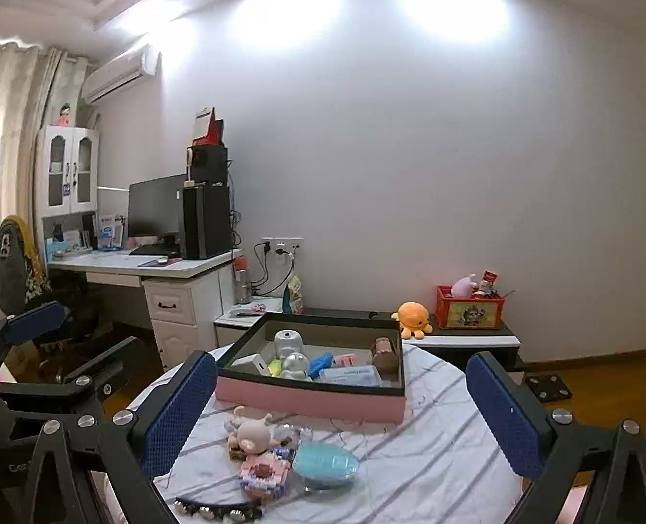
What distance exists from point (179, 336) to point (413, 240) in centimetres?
126.7

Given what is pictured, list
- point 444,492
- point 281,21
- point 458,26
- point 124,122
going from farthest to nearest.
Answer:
1. point 124,122
2. point 281,21
3. point 458,26
4. point 444,492

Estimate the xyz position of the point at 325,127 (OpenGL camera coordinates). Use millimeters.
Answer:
(9, 724, -1494)

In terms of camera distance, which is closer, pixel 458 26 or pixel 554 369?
pixel 458 26

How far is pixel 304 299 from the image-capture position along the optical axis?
5.544 feet

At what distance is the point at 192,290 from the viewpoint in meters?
1.24

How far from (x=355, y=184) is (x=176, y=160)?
3.861ft

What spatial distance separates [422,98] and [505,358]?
1384 millimetres

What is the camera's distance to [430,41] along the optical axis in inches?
50.09

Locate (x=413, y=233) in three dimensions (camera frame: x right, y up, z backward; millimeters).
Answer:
(472, 152, -1503)

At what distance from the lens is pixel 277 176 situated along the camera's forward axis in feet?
5.24

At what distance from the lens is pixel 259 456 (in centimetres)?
27.6

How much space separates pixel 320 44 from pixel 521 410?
187.8cm

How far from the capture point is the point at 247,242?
5.591 feet

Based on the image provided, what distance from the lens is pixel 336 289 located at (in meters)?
1.65

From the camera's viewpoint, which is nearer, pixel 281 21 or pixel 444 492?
pixel 444 492

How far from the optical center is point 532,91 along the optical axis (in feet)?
3.92

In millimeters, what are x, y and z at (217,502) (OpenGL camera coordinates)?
(-114, -247, -220)

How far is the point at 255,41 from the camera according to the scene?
147.1 centimetres

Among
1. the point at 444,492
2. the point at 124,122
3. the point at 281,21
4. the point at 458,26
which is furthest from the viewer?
the point at 124,122

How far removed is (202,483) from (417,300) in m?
1.47

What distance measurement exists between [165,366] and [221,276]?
580 millimetres
